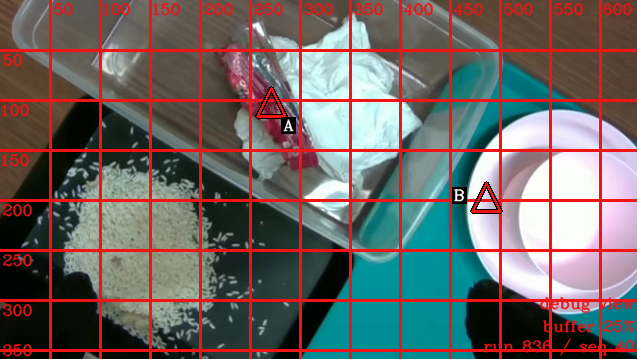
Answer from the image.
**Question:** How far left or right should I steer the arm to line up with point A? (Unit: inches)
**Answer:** Left: 0.4 inches

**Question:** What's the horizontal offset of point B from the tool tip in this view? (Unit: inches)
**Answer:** Right: 7.5 inches

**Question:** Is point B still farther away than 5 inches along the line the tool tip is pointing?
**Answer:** Yes

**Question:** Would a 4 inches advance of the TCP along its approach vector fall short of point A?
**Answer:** Yes

